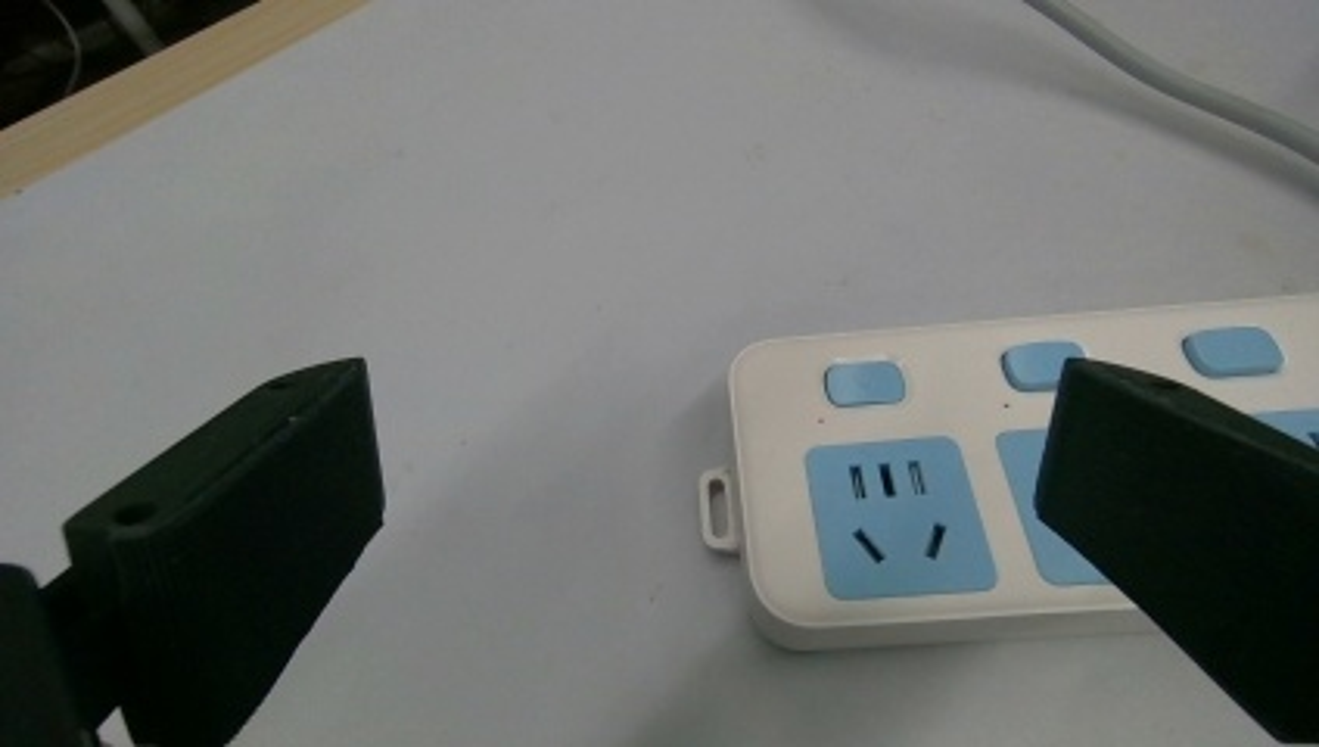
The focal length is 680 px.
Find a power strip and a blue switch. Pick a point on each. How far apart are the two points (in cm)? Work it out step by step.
Power strip: at (872, 505), depth ≈ 14.6 cm
Blue switch: at (1230, 350), depth ≈ 15.4 cm
Difference in the image plane ≈ 9.2 cm
Depth difference = 15.4 - 14.6 = 0.8 cm
Straight-line distance = sqrt(difference in the image plane^2 + depth difference^2) = sqrt(9.2^2 + 0.8^2) = 9.2 cm
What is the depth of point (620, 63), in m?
0.28
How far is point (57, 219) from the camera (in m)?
0.26
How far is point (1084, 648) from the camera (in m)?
0.15
